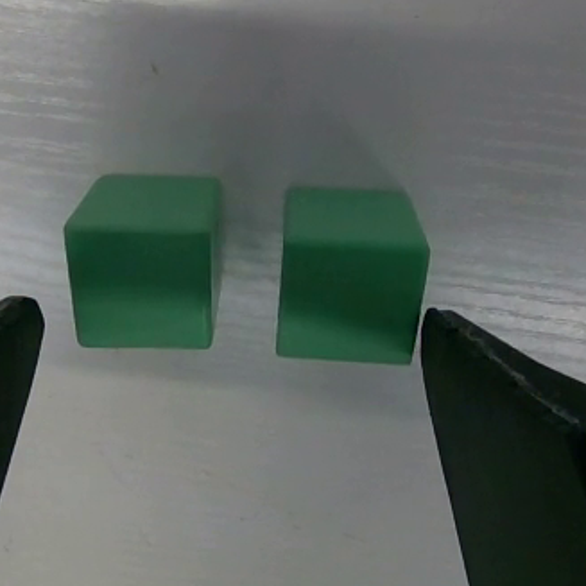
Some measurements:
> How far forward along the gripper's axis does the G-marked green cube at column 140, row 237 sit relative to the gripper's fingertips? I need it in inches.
0.3 in more.
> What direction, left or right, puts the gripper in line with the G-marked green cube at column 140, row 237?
Left, no doubt.
